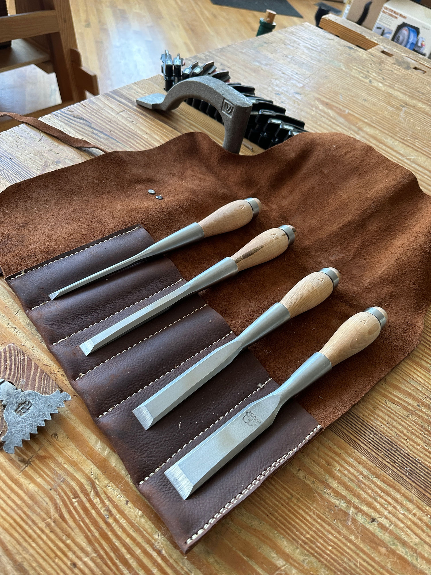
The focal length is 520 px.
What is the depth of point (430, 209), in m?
0.619
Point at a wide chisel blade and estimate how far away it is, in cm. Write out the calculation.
Pixel: (223, 445)
Endpoints: (173, 485), (280, 396)
Size in pixels = √((280 − 173)² + (485 − 396)²) = 139 px
Actual size ≈ 11.1 cm
Depth = focal length × actual size / size in pixels = 520 × 11.1 / 139 = 41.5 cm
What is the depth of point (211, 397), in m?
0.457
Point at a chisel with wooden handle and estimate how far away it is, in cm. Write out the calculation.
Pixel: (271, 403)
Endpoints: (174, 486), (383, 310)
Size in pixels = √((383 − 174)² + (486 − 310)²) = 273 px
Actual size ≈ 23.0 cm
Depth = focal length × actual size / size in pixels = 520 × 23.0 / 273 = 43.8 cm
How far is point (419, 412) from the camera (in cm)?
49.8
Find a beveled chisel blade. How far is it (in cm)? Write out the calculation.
Pixel: (161, 304)
Endpoints: (81, 349), (234, 262)
Size in pixels = √((234 − 81)² + (349 − 262)²) = 176 px
Actual size ≈ 16.9 cm
Depth = focal length × actual size / size in pixels = 520 × 16.9 / 176 = 49.9 cm
